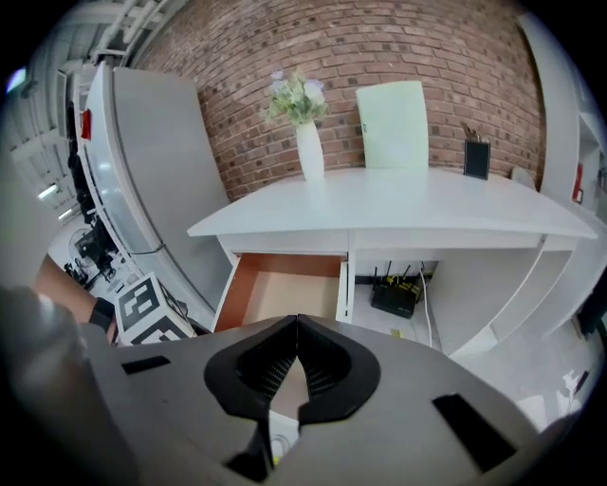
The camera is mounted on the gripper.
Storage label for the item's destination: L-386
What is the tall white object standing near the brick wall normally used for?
Holding flowers

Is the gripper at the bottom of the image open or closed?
The gripper appears to be closed, with its fingertips touching.

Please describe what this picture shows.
The picture shows a wrist or hand-held camera view of a black gripper facing a white desk with an open, empty-looking drawer, a vase of flowers, a pale green panel and a dark holder on top, and a black device with antennas beneath, all in front of a brick wall.

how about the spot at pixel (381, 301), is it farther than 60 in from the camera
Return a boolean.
false

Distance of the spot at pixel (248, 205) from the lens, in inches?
Maybe 13.2 in.

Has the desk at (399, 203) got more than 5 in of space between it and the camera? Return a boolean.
true

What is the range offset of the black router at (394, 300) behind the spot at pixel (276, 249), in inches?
I'd say 16.0 in.

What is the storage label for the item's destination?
L-386

